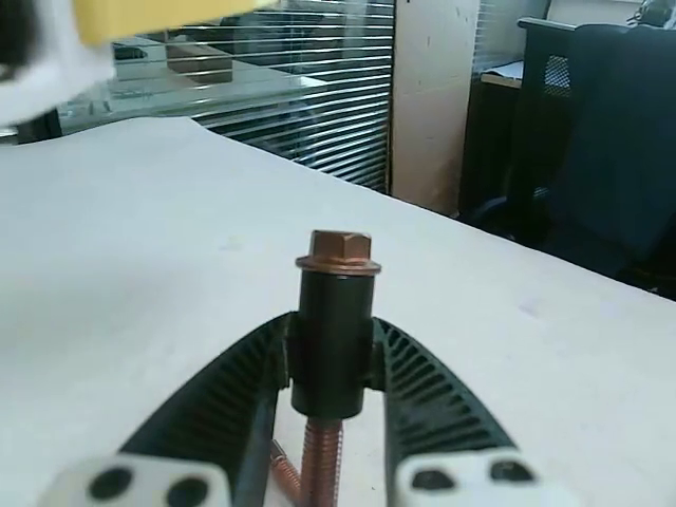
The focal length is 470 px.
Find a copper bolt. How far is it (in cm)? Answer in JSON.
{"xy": [339, 252], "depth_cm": 12.3}
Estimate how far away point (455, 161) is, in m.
1.732
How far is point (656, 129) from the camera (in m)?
0.452
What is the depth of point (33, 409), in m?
0.261
